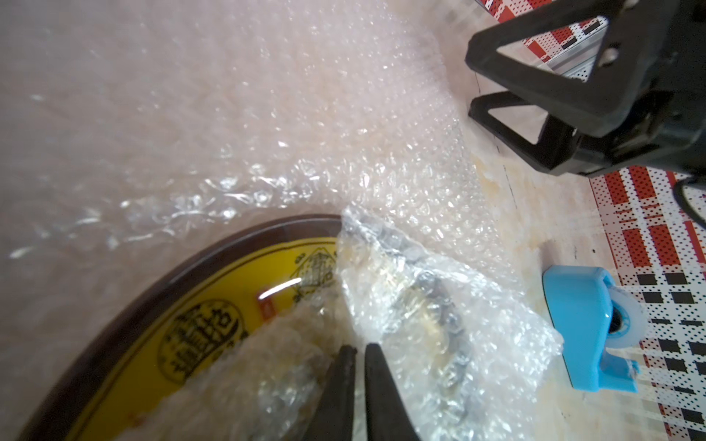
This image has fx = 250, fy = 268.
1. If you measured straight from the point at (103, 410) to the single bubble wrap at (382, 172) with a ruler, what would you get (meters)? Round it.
0.13 m
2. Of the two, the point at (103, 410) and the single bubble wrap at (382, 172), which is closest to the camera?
the point at (103, 410)
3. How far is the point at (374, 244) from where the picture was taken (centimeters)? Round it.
11 cm
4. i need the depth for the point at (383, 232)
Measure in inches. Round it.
5 in
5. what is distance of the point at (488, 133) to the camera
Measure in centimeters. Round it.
23 cm
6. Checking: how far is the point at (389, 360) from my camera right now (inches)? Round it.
4 in
